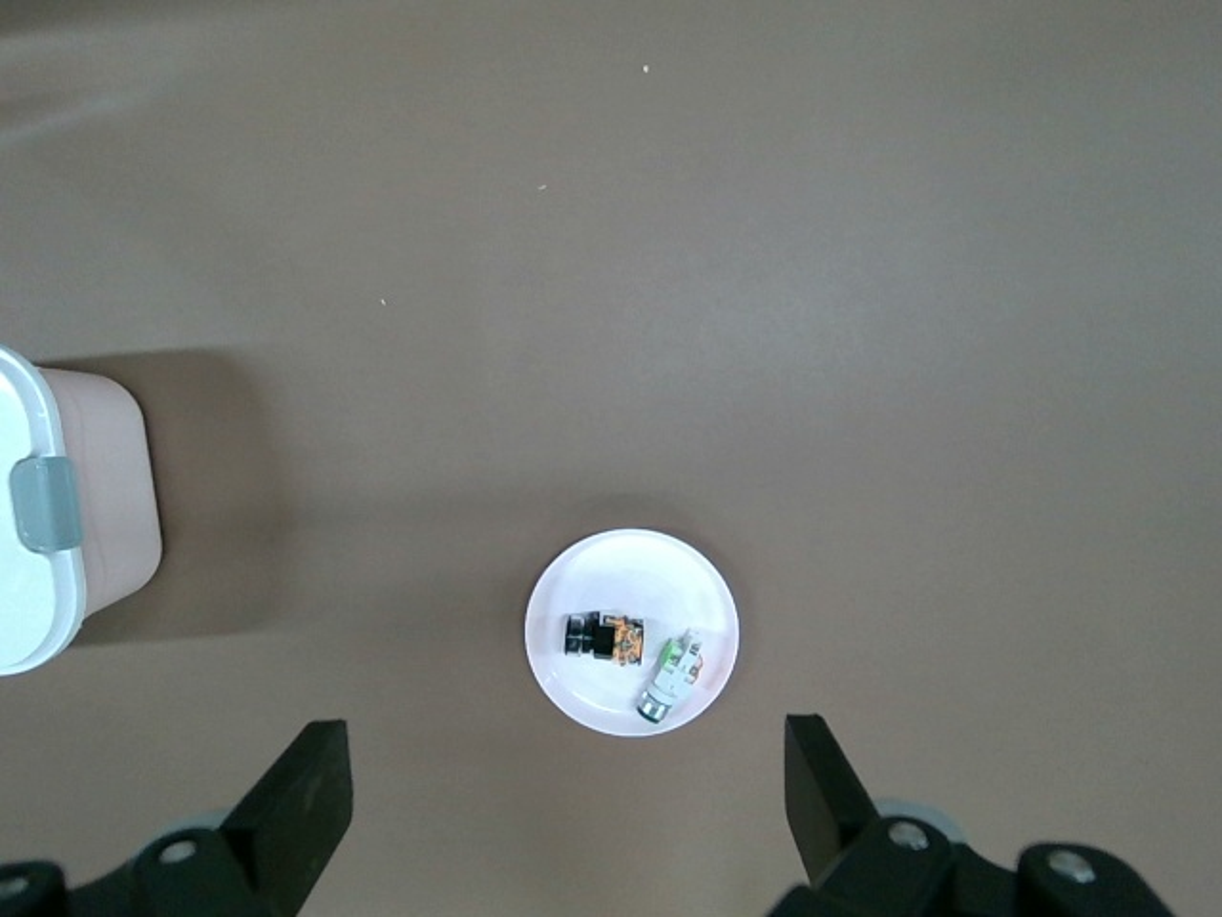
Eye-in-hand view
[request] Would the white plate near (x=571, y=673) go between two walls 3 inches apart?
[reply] nope
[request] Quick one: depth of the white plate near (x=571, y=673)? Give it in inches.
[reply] 25.8
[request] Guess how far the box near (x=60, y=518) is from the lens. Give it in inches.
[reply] 19.9
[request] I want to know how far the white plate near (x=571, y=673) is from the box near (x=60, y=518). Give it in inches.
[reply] 15.9
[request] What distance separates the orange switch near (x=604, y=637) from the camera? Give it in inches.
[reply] 24.9
